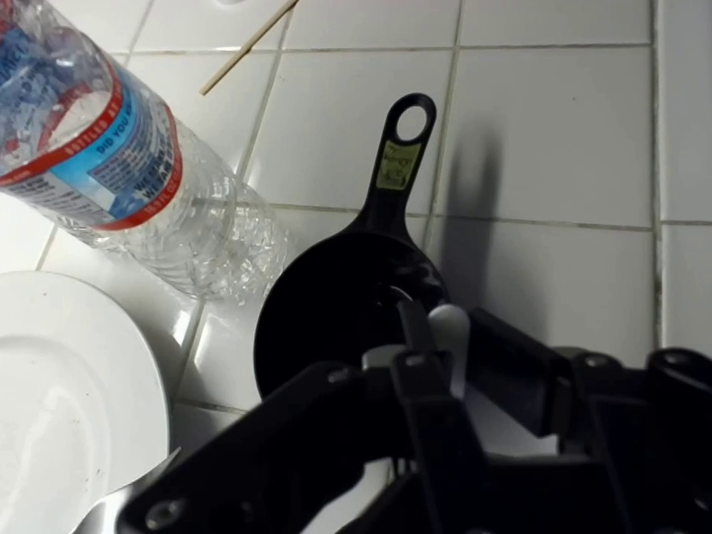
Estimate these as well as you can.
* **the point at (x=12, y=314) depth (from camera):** 28.6 centimeters
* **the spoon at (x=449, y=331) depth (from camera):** 15.1 centimeters
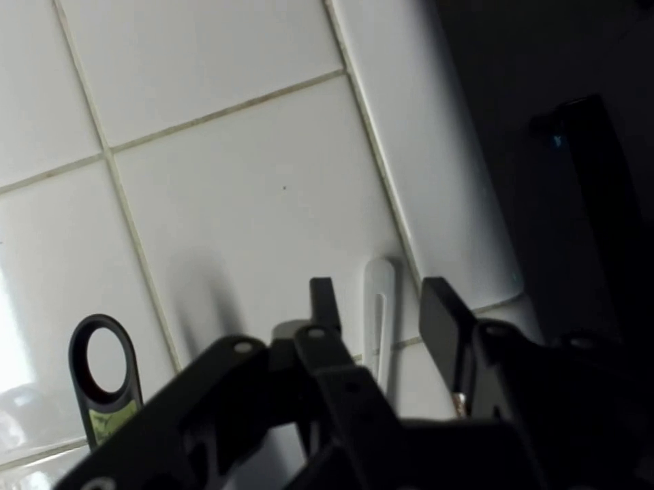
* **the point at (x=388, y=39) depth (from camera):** 20.1 centimeters
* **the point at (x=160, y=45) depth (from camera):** 20.2 centimeters
